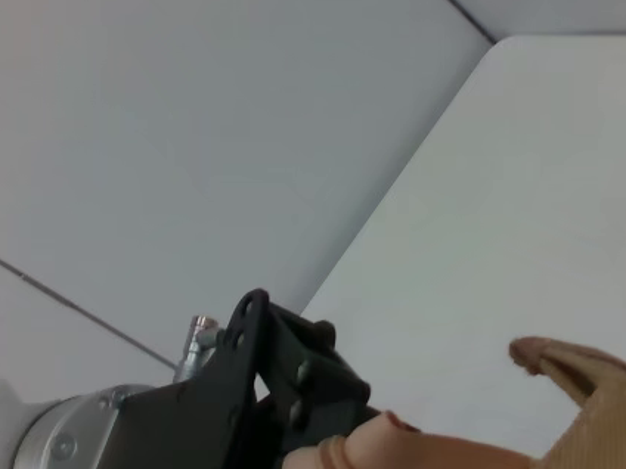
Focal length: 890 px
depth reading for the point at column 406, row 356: 630 mm
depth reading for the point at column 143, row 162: 714 mm
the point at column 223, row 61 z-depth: 719 mm
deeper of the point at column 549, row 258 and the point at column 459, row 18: the point at column 459, row 18
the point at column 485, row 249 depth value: 628 mm
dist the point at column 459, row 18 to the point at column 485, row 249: 254 mm
